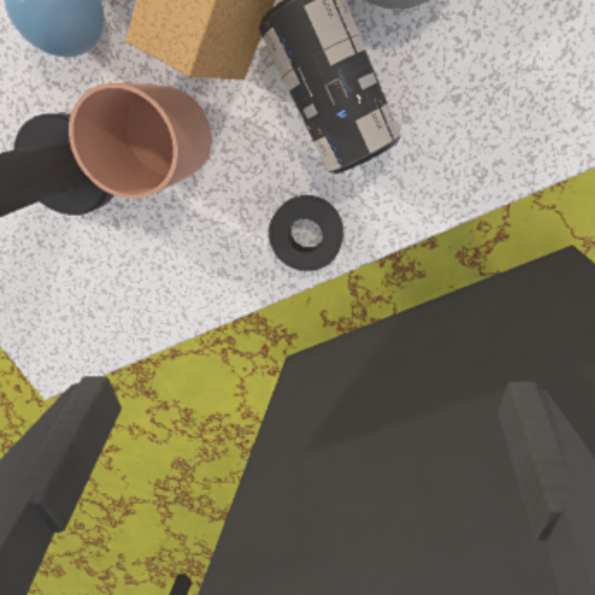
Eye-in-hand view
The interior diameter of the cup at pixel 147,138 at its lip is 76 mm.
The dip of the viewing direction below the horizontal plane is 65 deg.
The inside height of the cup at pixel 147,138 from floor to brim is 77 mm.
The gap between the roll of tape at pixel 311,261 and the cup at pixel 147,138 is 76 mm.
